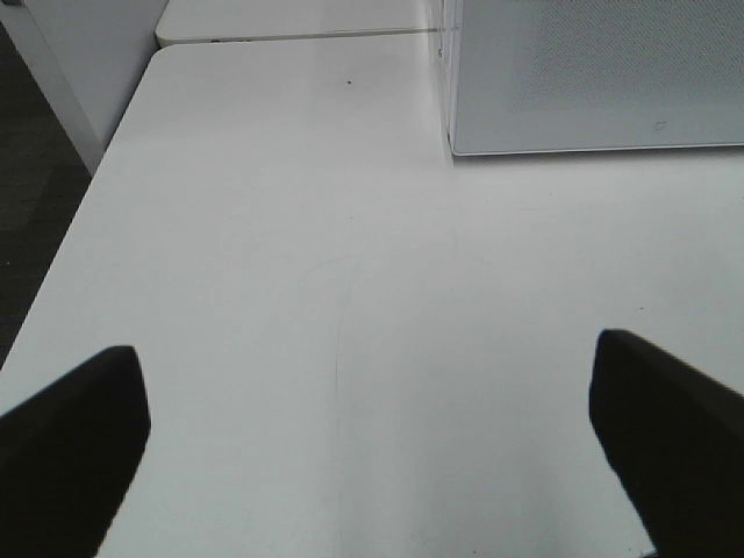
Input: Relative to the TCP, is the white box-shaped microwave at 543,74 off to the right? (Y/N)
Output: Y
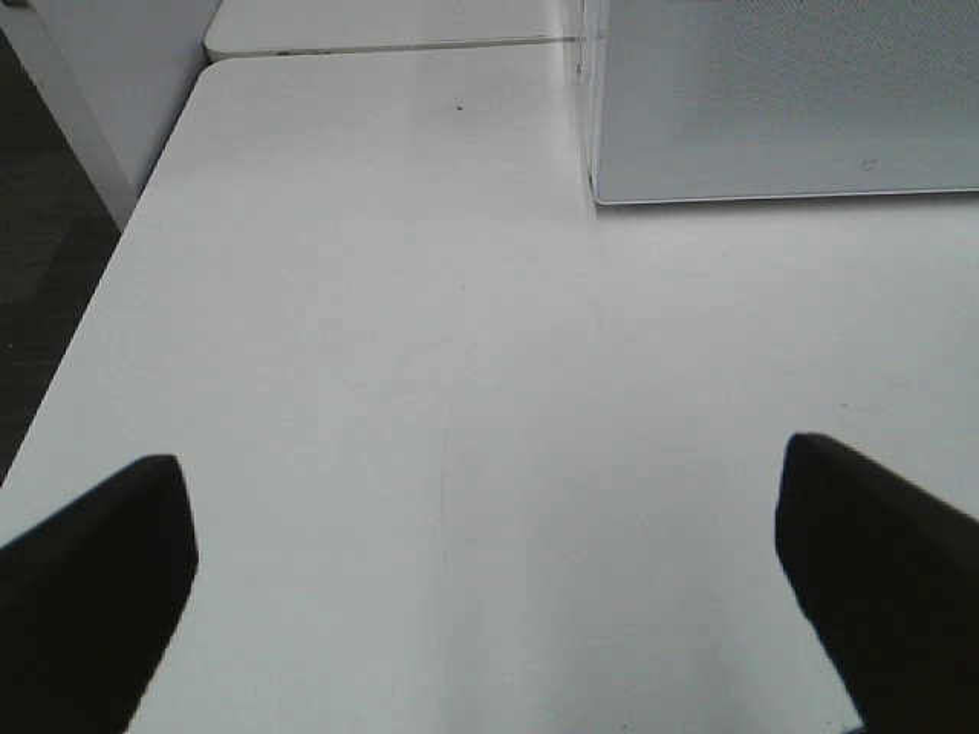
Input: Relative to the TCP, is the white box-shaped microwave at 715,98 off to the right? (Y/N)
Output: Y
